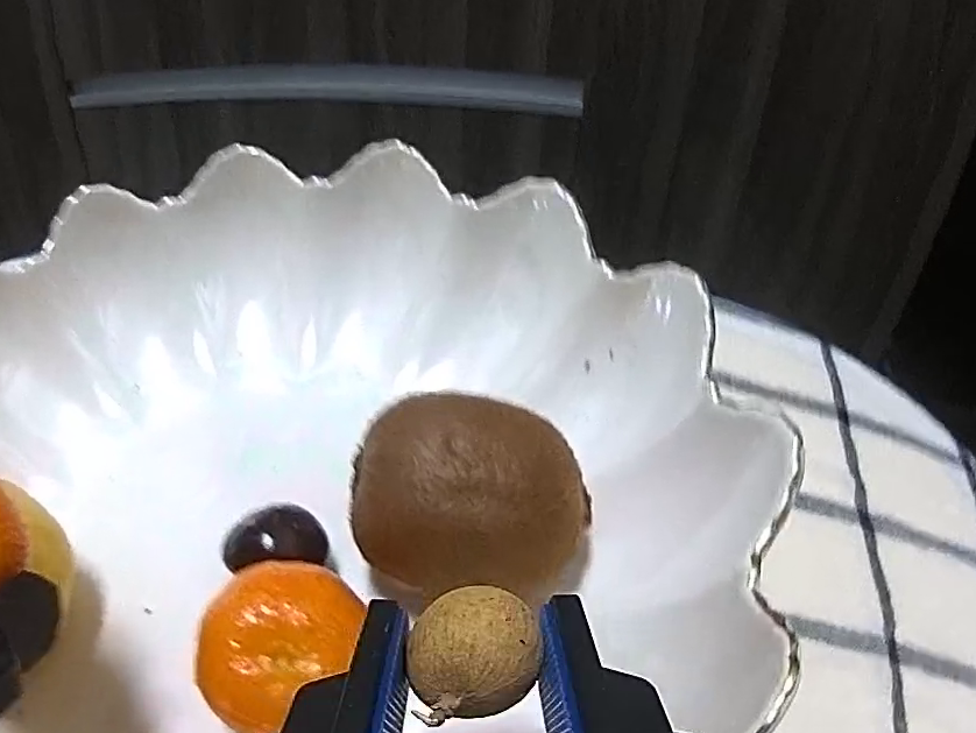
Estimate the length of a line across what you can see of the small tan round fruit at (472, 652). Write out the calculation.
Actual size ≈ 2.1 cm
Opposite edges: (461, 588), (484, 715)
Size in pixels = √((484 − 461)² + (715 − 588)²) = 129 px
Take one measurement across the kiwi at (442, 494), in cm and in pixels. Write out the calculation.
Actual size ≈ 6.2 cm
Opposite edges: (352, 491), (589, 499)
Size in pixels = √((589 − 352)² + (499 − 491)²) = 237 px
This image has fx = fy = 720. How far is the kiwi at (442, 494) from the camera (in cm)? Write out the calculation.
Distance from the camera = focal length × actual size / size in pixels = 720 × 6.2 / 237 = 18.8 cm
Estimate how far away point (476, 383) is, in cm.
25.4
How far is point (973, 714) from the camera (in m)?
0.181
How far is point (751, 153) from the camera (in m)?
0.656
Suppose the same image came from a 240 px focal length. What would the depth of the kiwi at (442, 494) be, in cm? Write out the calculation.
Distance from the camera = focal length × actual size / size in pixels = 240 × 6.2 / 237 = 6.3 cm
